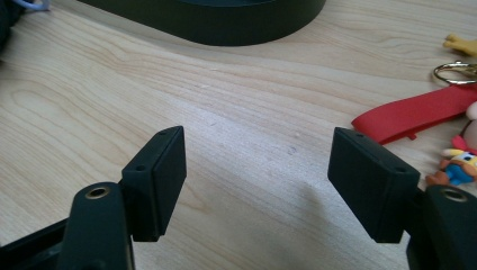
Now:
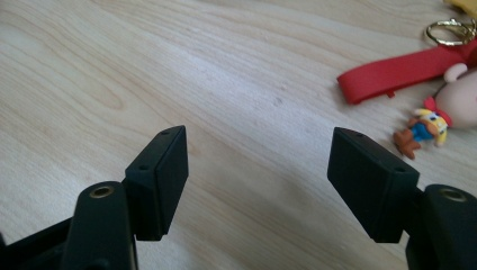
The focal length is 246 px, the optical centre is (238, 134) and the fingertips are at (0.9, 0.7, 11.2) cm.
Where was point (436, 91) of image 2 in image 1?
[461, 130]
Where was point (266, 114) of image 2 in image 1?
[280, 163]
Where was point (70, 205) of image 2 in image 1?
out of view
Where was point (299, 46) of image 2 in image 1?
[308, 95]
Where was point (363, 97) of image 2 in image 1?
[383, 140]
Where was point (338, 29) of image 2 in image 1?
[344, 77]
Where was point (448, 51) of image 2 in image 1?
[462, 90]
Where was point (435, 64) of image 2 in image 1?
[452, 103]
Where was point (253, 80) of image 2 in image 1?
[264, 130]
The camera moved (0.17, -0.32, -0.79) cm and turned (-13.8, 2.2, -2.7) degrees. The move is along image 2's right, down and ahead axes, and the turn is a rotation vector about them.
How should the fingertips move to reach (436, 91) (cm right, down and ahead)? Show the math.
In image 1: (461, 130)
Lens distortion: small
Corrected for the turn = (461, 130) rotated by (13.8, -2.2, 2.7) degrees = (452, 81)
Parallax in x = 452 - 436 = 16 px
Pixels from centre = 452 - 238 = 214 px
Depth = (focal length · move right - pixels from centre · move ahead) / parallax = (246 · 0.17 - 214 · (-0.79)) / 16 = (41.82 - (-169.06)) / 16 = 210.88 / 16 = 13.2 cm
Right of the camera ≈ 10.8 cm
Down from the camera ≈ -2.3 cm
From the fingertips = (right, down, depth) - fingertips = (10.8, -2.3, 13.2) - (0.9, 0.7, 11.2) = (9.9, -3.0, 2.0) cm
Between the fingers? no
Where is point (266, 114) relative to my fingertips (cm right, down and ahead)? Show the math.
In image 1: (280, 163)
Lens distortion: small
Corrected for the turn = (280, 163) rotated by (13.8, -2.2, 2.7) degrees = (270, 105)
Parallax in y = 105 - 114 = -9 px, too small to triangulate
Depth ≈ 13.4 cm
Right of the camera = (x - centre x) · depth / focal length = (266 - 238) · 13.4 / 246 = 1.5 cm
Down from the camera = (y - centre y) · depth / focal length = (114 - 134) · 13.4 / 246 = -1.1 cm
From the fingertips = (right, down, depth) - fingertips = (1.5, -1.1, 13.4) - (0.9, 0.7, 11.2) = (0.6, -1.8, 2.2) cm
Between the fingers? no
